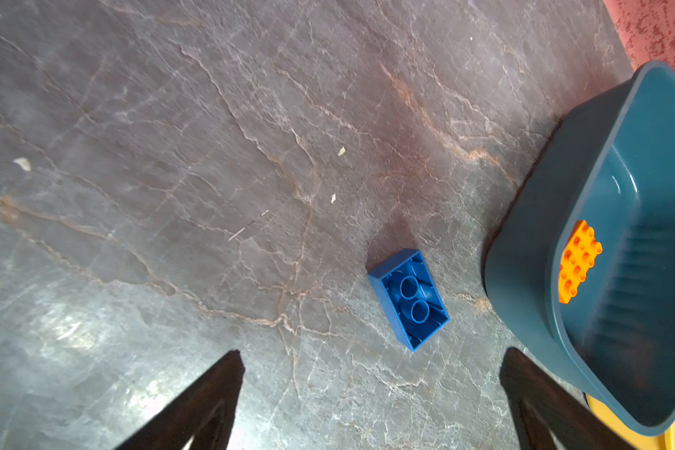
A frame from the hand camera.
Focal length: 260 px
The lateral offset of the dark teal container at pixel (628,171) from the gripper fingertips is 28 cm right.
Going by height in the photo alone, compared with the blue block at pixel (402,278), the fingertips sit lower.
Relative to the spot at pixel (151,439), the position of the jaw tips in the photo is higher.
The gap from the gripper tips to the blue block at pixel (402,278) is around 7 cm.
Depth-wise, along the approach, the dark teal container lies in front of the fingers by 21 cm.
